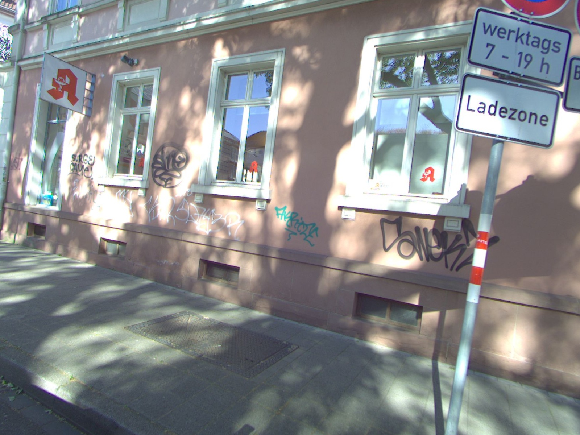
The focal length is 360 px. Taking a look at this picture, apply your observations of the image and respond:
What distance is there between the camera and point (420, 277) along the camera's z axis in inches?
160

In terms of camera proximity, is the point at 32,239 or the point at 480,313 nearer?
the point at 480,313

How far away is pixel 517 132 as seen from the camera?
2.09m

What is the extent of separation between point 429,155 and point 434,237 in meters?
1.25

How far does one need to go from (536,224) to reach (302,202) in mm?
2588

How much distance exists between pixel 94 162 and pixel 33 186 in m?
2.47

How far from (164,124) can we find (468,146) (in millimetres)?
4736

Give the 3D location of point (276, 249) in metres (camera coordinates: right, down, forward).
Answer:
(-0.19, 0.43, 4.92)

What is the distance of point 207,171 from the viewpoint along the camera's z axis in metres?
5.72

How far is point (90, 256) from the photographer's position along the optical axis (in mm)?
6736

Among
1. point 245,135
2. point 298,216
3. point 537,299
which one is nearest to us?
point 537,299

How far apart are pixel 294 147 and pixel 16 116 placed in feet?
25.7

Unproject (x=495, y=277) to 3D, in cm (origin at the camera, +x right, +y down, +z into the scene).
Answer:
(214, 61, 385)

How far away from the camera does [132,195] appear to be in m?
6.43

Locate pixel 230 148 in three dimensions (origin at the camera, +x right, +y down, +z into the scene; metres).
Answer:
(-1.05, -1.16, 6.22)

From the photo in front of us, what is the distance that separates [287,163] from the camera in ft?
16.5

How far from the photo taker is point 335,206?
4.67 m

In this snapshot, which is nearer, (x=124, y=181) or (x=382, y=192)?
(x=382, y=192)

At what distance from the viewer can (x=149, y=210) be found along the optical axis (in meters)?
6.22

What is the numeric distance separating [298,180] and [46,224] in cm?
611

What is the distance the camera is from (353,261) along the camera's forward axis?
449 centimetres

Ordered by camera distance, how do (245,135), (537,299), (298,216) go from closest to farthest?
(537,299)
(298,216)
(245,135)

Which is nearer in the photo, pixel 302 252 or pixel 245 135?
pixel 302 252
